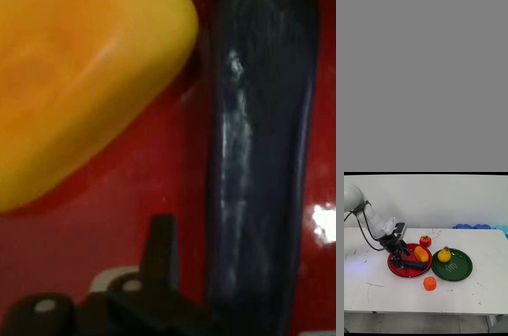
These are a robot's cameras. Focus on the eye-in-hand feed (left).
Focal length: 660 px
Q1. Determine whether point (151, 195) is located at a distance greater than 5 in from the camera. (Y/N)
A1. Y

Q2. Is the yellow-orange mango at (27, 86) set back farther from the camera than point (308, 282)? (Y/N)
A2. N

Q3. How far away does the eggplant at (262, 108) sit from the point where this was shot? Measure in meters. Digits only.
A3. 0.217

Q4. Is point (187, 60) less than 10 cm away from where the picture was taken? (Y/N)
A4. N

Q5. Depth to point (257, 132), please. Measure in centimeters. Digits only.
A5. 21.7

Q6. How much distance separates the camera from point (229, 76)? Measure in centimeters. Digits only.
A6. 21.9

